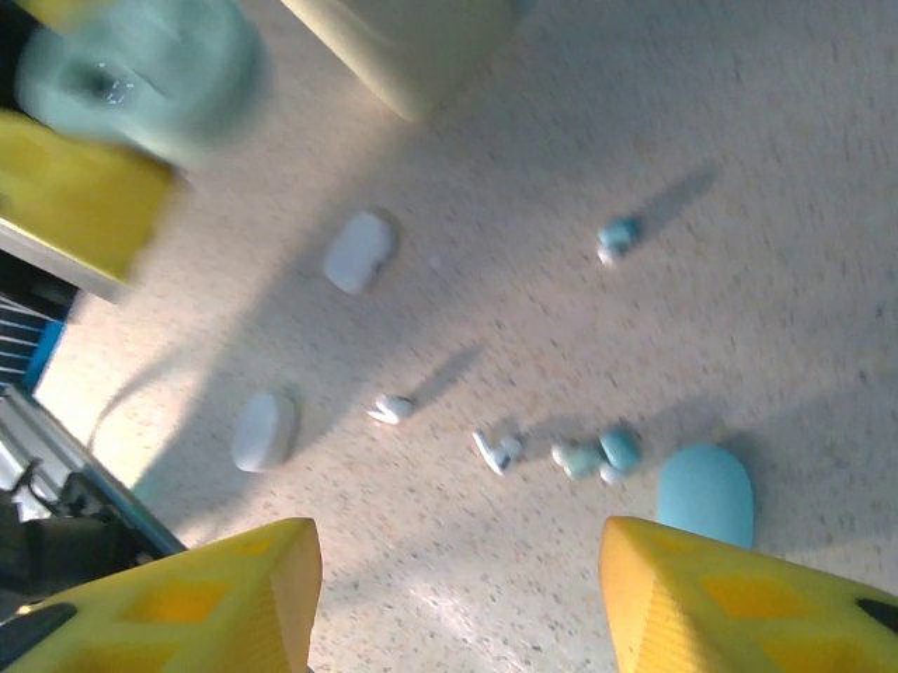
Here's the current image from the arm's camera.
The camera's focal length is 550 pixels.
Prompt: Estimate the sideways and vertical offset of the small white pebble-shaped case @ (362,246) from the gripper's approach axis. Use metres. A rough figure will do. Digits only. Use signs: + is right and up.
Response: (-0.07, -0.04)

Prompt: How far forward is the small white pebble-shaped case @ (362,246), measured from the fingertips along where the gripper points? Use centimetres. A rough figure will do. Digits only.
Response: 32

